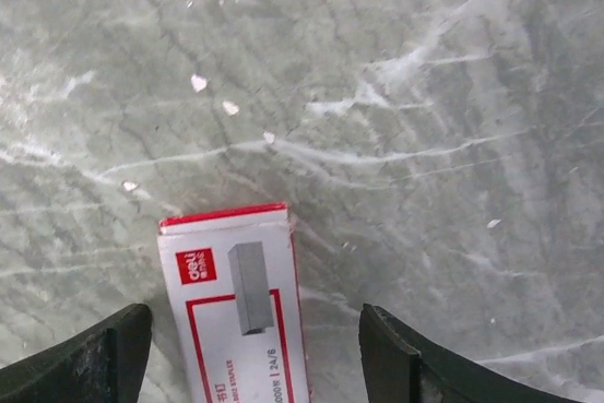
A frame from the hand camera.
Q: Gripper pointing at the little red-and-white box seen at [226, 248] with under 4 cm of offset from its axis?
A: Yes.
